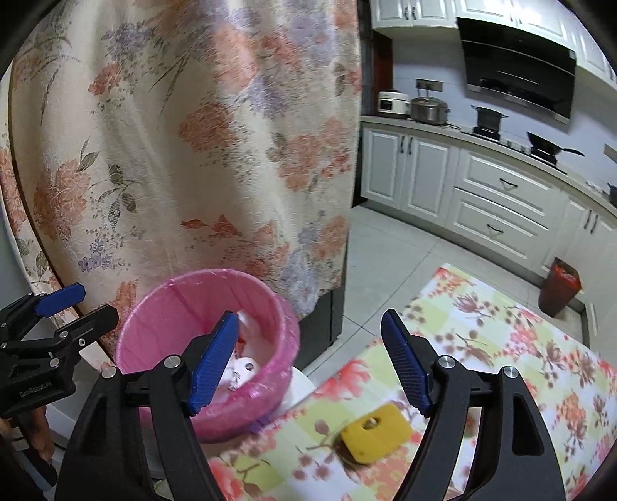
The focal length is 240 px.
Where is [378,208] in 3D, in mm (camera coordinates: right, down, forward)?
(579, -390, 1921)

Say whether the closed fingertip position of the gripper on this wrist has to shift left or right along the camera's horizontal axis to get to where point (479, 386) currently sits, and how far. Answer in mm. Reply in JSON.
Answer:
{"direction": "right", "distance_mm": 60}

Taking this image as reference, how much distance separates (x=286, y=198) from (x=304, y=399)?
330 millimetres

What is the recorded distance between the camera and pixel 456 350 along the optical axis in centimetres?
27.8

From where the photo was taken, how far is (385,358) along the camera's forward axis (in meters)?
0.288

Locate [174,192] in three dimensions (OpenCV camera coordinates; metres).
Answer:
(-0.194, -0.089, 0.293)

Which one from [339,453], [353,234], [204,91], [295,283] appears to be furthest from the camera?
[353,234]

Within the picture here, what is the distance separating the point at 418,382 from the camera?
6.8cm

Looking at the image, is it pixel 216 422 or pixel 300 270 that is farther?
pixel 300 270

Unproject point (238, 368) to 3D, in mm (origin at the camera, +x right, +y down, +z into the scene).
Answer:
(-103, 163, 303)

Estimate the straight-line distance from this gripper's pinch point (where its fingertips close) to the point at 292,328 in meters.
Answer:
0.128

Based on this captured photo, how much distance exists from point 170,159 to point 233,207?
11.9 cm

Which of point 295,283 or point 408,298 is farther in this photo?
point 408,298

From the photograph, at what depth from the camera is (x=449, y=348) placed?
0.933 ft

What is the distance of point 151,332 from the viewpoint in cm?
29.4

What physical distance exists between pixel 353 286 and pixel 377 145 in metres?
1.078

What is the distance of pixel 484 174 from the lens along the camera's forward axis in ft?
3.643

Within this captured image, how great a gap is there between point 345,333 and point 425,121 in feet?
4.841

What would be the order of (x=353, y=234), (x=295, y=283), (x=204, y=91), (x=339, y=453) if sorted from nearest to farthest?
(x=339, y=453), (x=204, y=91), (x=295, y=283), (x=353, y=234)

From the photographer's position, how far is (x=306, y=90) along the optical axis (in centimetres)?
34.4

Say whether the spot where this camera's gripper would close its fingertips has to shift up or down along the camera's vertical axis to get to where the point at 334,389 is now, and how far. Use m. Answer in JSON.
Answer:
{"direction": "down", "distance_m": 0.129}

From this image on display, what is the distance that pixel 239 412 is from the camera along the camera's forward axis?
17.7 cm

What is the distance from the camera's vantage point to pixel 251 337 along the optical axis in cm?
36.4

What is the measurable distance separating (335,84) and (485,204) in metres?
1.332

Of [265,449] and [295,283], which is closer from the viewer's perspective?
[265,449]

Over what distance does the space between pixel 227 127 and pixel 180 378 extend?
29.2 cm

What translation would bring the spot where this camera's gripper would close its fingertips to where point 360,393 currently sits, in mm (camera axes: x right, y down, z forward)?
(60, 133, 121)
